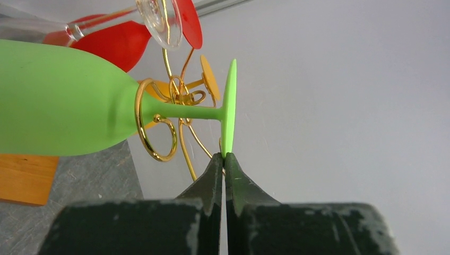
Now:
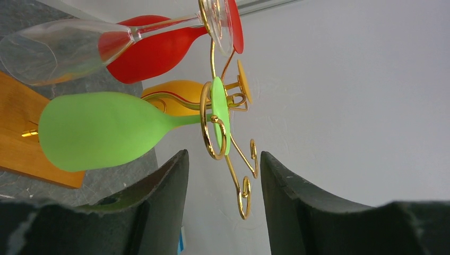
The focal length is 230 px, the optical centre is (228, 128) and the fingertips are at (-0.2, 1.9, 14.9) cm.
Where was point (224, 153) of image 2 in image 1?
[174, 154]
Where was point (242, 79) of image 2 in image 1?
[206, 77]
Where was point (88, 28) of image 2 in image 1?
[22, 28]
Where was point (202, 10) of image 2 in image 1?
[136, 0]
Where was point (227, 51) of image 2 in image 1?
[173, 45]
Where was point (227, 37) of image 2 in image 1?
[175, 31]
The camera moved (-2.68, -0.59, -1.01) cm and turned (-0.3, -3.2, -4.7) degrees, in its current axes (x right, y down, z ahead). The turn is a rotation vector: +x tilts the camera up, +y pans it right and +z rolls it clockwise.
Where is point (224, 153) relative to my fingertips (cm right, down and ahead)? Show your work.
Match in image 1: (174, 154)
Lens distortion: small
Corrected for the turn = (174, 154) rotated by (0.3, 3.2, 4.7) degrees = (186, 149)
Parallax in x = 186 - 224 = -38 px
Pixels from centre = 186 - 228 = -42 px
Depth = (focal length * move right - pixels from centre * move ahead) / parallax = (230 * (-2.68) - (-42) * (-1.01)) / (-38) = (-616.4 - 42.42) / (-38) = -658.82 / (-38) = 17.3 cm
Right of the camera = (x - centre x) * depth / focal length = (224 - 228) * 17.3 / 230 = -0.3 cm
Down from the camera = (y - centre y) * depth / focal length = (153 - 128) * 17.3 / 230 = 1.9 cm
From the fingertips = (right, down, depth) - fingertips = (-0.3, 1.9, 17.3) - (-0.2, 1.9, 14.9) = (-0.1, 0.0, 2.4) cm
Between the fingers? no
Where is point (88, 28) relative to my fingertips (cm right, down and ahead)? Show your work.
Match in image 1: (22, 28)
Lens distortion: small
Corrected for the turn = (22, 28) rotated by (0.3, 3.2, 4.7) degrees = (52, 16)
Parallax in x = 52 - 88 = -36 px
Pixels from centre = 52 - 228 = -176 px
Depth = (focal length * move right - pixels from centre * move ahead) / parallax = (230 * (-2.68) - (-176) * (-1.01)) / (-36) = (-616.4 - 177.76) / (-36) = -794.16 / (-36) = 22.1 cm
Right of the camera ≈ -13.6 cm
Down from the camera ≈ -9.7 cm
From the fingertips = (right, down, depth) - fingertips = (-13.6, -9.7, 22.1) - (-0.2, 1.9, 14.9) = (-13.4, -11.6, 7.2) cm
Between the fingers? no
